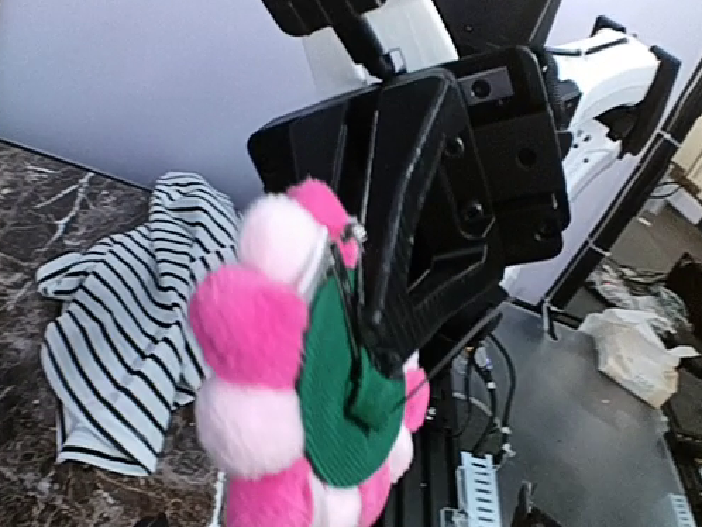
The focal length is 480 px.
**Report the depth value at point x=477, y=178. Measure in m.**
0.140m

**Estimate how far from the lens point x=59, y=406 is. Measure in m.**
0.334m

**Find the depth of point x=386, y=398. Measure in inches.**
3.6in

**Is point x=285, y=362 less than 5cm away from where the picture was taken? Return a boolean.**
False

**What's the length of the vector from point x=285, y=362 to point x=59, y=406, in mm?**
366mm

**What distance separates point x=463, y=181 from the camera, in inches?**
5.5in

